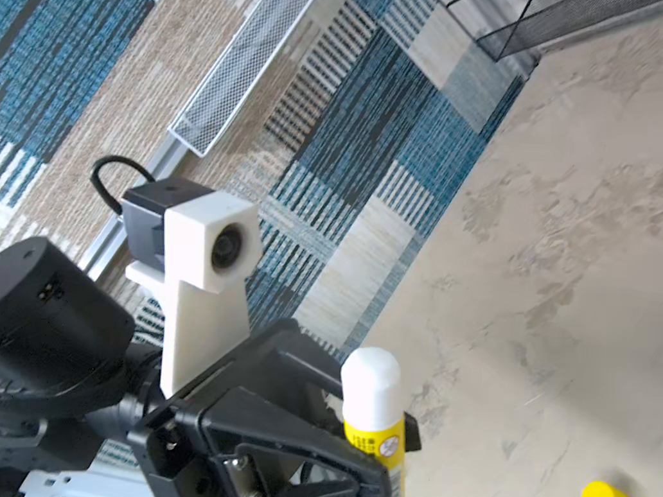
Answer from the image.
The camera sees the spot at pixel (509, 314) at a depth of 46.5 centimetres.
Of the spot at pixel (252, 429) and the spot at pixel (623, 39), the one nearer the lens is the spot at pixel (252, 429).
As far as I can tell, the spot at pixel (279, 178) is 73.7 centimetres from the camera.
Seen from the camera, the spot at pixel (150, 51) lies at a depth of 67.3 centimetres.
Along the camera's viewing axis, the spot at pixel (17, 254) is 25.0 centimetres out.
The range from the camera to the spot at pixel (36, 415) is 23.9 centimetres.
The direct distance between the spot at pixel (17, 254) and the spot at pixel (279, 178) works out to 50.5 centimetres.
The spot at pixel (252, 429) and the spot at pixel (150, 51) sit about 62.6 centimetres from each other.
